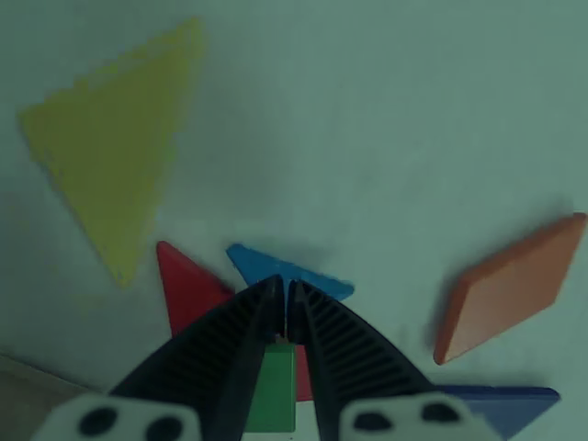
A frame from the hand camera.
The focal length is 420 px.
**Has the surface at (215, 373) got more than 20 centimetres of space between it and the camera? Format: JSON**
{"answer": false}

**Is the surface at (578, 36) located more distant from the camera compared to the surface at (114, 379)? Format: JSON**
{"answer": false}

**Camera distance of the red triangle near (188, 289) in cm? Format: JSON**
{"answer_cm": 16.6}

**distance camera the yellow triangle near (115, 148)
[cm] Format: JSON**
{"answer_cm": 16.2}

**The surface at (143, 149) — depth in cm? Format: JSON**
{"answer_cm": 16.3}

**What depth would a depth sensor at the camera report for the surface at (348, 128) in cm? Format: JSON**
{"answer_cm": 16.3}

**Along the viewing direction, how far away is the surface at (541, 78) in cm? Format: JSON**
{"answer_cm": 15.8}

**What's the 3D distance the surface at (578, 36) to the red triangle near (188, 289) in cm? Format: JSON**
{"answer_cm": 17.6}

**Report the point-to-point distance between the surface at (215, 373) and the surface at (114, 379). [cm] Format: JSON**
{"answer_cm": 12.5}

